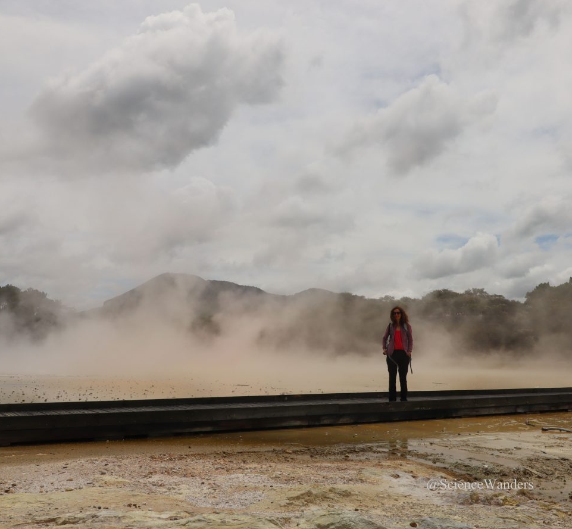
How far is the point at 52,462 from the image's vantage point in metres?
4.83

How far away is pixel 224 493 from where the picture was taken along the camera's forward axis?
3.75m

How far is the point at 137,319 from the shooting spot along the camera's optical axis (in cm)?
2638

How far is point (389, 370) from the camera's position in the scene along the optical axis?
868 centimetres

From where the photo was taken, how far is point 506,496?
3.79m

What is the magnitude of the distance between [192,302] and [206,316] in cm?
166

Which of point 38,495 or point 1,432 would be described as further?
point 1,432

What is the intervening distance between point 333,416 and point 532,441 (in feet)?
8.17

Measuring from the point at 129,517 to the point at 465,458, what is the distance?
3.56m

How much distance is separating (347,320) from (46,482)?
26.4m

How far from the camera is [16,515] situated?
309 centimetres

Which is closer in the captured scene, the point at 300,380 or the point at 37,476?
the point at 37,476

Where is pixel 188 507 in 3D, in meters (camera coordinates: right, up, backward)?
(-0.59, -1.47, -3.35)

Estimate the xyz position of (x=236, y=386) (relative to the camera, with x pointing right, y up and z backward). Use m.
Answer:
(-1.25, -3.10, -14.07)

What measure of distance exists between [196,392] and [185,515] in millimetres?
9482

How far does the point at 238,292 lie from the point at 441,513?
2791 centimetres

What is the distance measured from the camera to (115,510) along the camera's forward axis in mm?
3107

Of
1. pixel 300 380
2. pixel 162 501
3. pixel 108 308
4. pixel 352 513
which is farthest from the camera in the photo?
pixel 108 308

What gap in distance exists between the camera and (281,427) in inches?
282

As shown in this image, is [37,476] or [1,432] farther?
[1,432]

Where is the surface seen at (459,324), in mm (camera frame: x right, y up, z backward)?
(10071, -3480, -32245)

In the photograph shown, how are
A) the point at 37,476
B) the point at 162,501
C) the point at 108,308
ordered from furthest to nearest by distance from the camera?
the point at 108,308 > the point at 37,476 > the point at 162,501

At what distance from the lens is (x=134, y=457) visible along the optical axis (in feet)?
16.6
